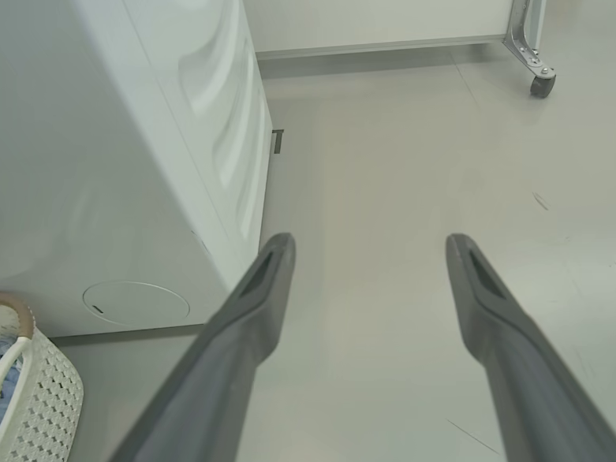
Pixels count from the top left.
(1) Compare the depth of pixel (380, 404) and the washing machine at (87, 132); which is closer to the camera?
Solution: the washing machine at (87, 132)
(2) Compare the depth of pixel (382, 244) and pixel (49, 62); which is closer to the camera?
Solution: pixel (49, 62)
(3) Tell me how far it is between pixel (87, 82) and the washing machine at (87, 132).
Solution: about 1.6 inches
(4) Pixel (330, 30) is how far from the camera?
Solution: about 33.5 inches
